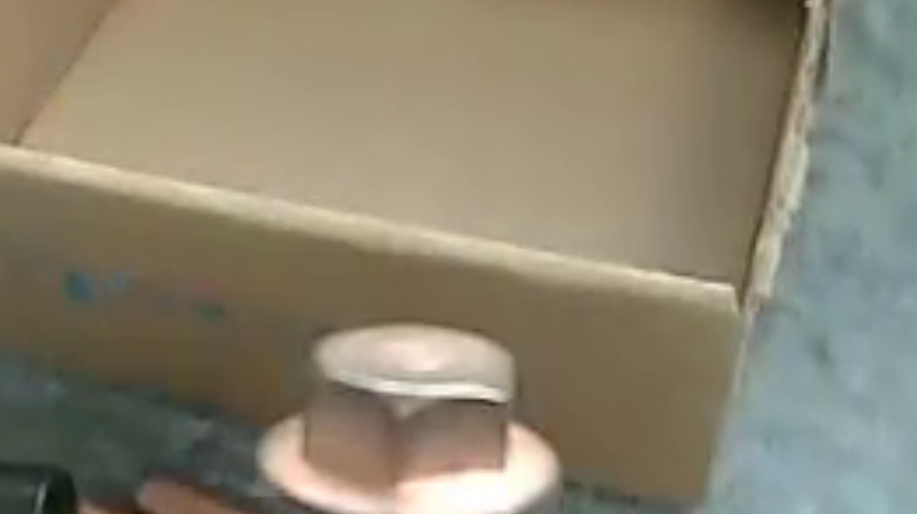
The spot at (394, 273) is 49 mm above the floor.
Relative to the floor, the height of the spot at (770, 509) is 0 mm.
